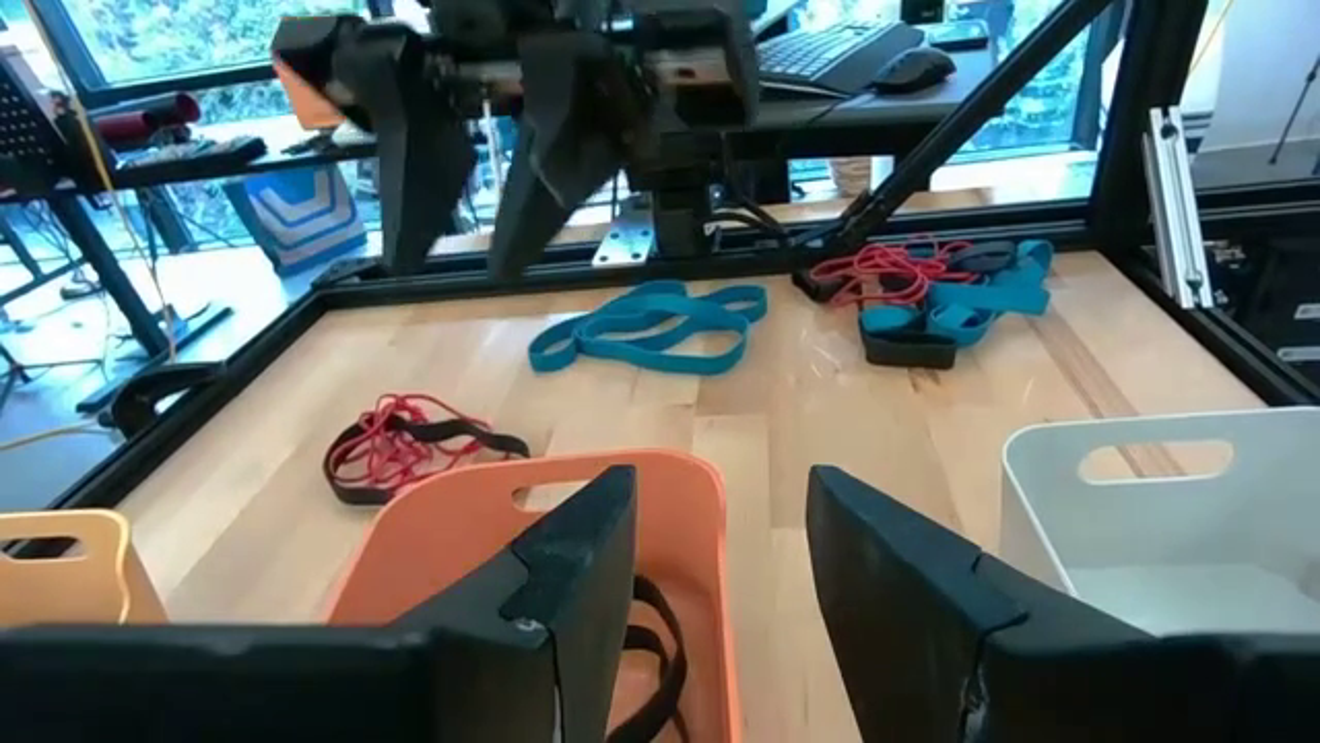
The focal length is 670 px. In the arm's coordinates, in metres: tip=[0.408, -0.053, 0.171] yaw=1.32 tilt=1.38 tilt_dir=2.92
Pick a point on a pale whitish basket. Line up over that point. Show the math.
Pale whitish basket: pixel (1184, 554)
Going straight down, the gripper lands: below the picture
Error right in the picture ≈ 0.195 m
Error up in the picture ≈ 0.123 m
Picture right, in the arm's axes = (cos(yaw), sin(yaw)) = (cos(1.32), sin(1.32)) = (0.248, 0.969)
Picture up, in the arm's axes = (-sin(yaw), cos(yaw)) = (-0.969, 0.248)
Move = error right · picture right + error up · picture up = 0.195 · (0.248, 0.969) + 0.123 · (-0.969, 0.248) = (-0.071, 0.219) m
New position = tip + move = (0.408, -0.053) + (-0.071, 0.219) = (0.337, 0.166) m
Distance to move = √((-0.071)² + 0.219²) = 0.230 m
Lined up before moving (within 0.02 m)? 0.230 ≥ 0.02, so no
